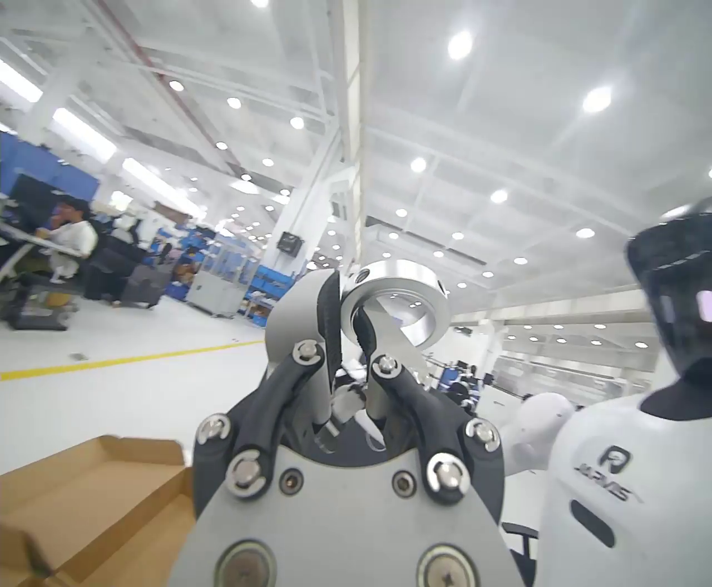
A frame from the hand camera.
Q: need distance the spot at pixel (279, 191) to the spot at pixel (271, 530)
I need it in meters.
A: about 8.47 meters
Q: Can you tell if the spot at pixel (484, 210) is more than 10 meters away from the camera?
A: no
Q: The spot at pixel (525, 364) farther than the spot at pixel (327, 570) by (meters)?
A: about 7.38 meters
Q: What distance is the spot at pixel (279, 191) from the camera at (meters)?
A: about 7.68 meters
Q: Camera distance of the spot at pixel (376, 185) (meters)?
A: about 6.77 meters
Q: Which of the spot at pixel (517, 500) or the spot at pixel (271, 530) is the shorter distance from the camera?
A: the spot at pixel (271, 530)
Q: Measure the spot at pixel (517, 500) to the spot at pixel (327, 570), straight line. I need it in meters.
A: about 4.17 meters
